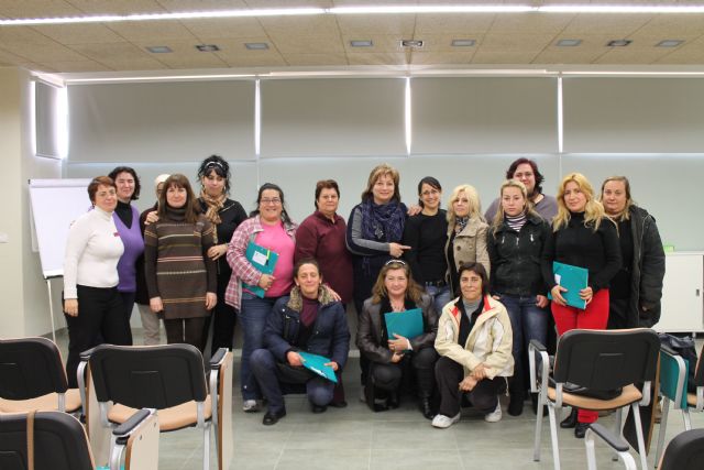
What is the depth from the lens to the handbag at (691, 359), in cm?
293.4
